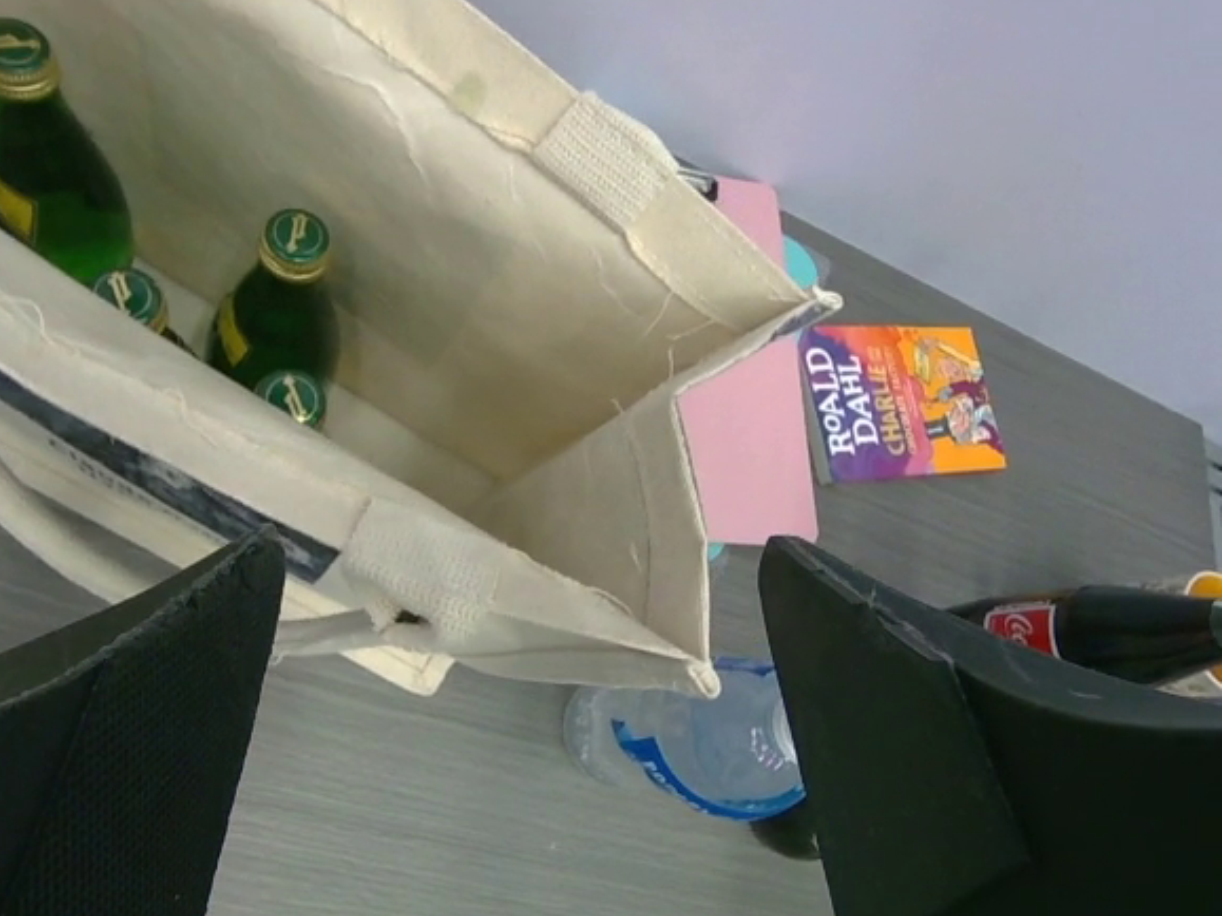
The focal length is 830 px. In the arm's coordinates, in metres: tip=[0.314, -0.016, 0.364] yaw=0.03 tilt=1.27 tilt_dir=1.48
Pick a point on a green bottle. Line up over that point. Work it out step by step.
Green bottle: pixel (47, 186)
Where the gripper would land: (438, 609)
Offset right in the image ~ -0.145 m
Offset up in the image ~ 0.203 m
Image right, in the arm's axes = (cos(yaw), sin(yaw)) = (cos(0.03), sin(0.03)) = (1.000, 0.030)
Image up, in the arm's axes = (-sin(yaw), cos(yaw)) = (-0.030, 1.000)
Move = offset right * image right + offset up * image up = -0.145 * (1.000, 0.030) + 0.203 * (-0.030, 1.000) = (-0.151, 0.199) m
Target = tip + move = (0.314, -0.016) + (-0.151, 0.199) = (0.163, 0.183) m
Length of the move = sqrt((-0.151)**2 + 0.199**2) = 0.250 m
Lined up to begin with (within 0.02 m)? 0.250 >= 0.02, so no
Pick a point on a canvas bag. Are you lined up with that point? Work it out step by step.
Canvas bag: pixel (539, 285)
Where the gripper would land: (438, 609)
Offset right in the image ~ 0.049 m
Offset up in the image ~ 0.138 m
Image right, in the arm's axes = (cos(yaw), sin(yaw)) = (cos(0.03), sin(0.03)) = (1.000, 0.030)
Image up, in the arm's axes = (-sin(yaw), cos(yaw)) = (-0.030, 1.000)
Move = offset right * image right + offset up * image up = 0.049 * (1.000, 0.030) + 0.138 * (-0.030, 1.000) = (0.045, 0.139) m
Target = tip + move = (0.314, -0.016) + (0.045, 0.139) = (0.359, 0.123) m
Length of the move = sqrt(0.045**2 + 0.139**2) = 0.146 m
Lined up (within 0.02 m)? 0.146 >= 0.02, so no
